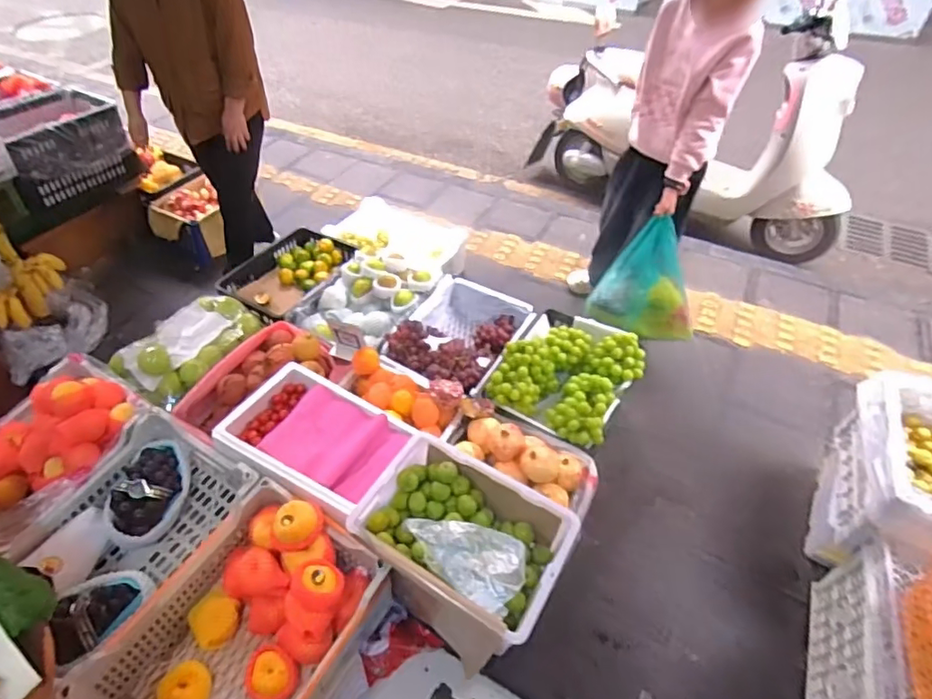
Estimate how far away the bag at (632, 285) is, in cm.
177.9
